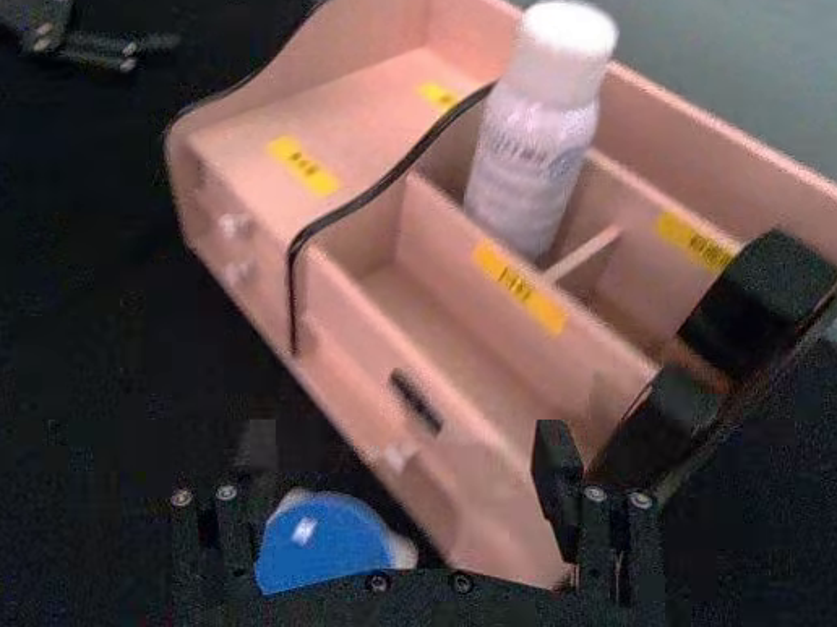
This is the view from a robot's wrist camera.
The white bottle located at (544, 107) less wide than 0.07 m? yes
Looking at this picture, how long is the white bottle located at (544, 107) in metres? 0.10
